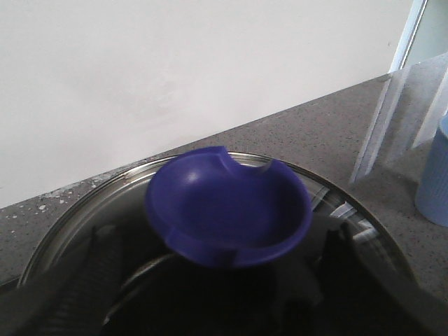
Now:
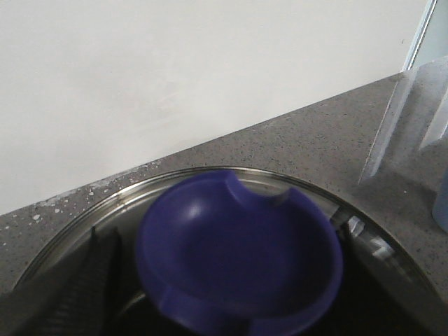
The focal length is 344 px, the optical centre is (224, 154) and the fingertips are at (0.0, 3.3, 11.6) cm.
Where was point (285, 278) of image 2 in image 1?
[266, 226]
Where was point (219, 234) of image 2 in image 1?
[212, 195]
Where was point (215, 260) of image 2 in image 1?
[209, 213]
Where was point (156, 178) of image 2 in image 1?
[158, 162]
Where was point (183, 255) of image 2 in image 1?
[182, 209]
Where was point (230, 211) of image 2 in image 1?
[222, 178]
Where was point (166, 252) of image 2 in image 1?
[169, 206]
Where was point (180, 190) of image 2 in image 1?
[180, 161]
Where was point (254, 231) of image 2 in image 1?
[241, 193]
